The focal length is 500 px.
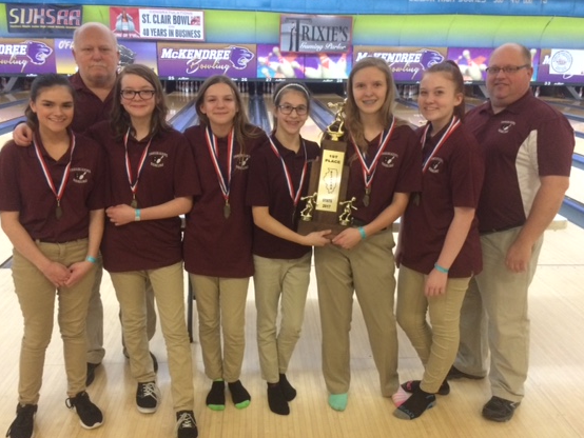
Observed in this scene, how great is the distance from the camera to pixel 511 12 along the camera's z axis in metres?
8.16

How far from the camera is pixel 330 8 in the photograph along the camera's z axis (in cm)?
794

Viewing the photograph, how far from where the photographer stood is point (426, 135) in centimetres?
163

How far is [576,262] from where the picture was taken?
301 centimetres

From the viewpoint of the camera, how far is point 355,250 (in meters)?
1.65

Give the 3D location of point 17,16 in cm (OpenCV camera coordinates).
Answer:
(-419, -310, 761)

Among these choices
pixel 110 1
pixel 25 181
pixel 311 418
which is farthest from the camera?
pixel 110 1

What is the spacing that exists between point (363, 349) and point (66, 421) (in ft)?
3.87

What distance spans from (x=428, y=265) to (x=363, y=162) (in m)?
0.40

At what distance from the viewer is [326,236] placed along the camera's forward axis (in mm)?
1565

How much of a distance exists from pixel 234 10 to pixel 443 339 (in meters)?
7.34

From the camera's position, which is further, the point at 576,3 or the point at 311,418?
the point at 576,3

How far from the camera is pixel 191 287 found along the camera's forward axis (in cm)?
210

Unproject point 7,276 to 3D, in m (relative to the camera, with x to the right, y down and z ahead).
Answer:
(-1.51, 0.31, 2.69)

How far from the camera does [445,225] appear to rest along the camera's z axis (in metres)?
1.57

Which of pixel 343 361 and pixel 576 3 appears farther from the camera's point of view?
pixel 576 3

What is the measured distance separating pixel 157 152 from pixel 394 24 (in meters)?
7.55

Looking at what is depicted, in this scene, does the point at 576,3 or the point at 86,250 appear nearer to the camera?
the point at 86,250

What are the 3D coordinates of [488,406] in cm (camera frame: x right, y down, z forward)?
(69, 66, 176)

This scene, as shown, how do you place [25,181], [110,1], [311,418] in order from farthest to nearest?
[110,1]
[311,418]
[25,181]

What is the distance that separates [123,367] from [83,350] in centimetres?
35

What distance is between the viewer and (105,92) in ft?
6.10

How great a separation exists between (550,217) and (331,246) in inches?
27.6
